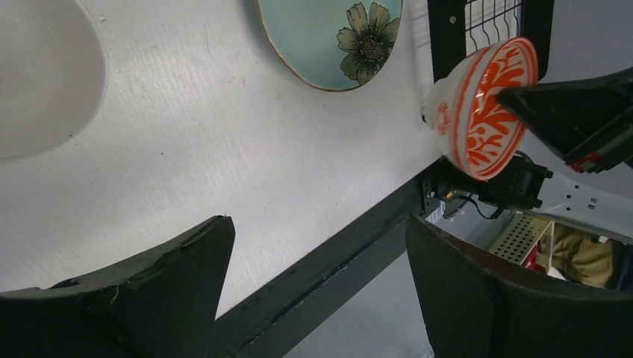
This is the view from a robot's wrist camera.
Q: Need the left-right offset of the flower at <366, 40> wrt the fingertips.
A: 5.3 centimetres right
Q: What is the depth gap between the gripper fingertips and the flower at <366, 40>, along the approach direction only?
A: ~29.6 centimetres
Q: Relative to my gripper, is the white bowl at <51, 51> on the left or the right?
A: left
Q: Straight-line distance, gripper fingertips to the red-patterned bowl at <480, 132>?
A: ~23.1 centimetres
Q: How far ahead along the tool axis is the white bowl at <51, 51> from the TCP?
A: ~12.2 centimetres
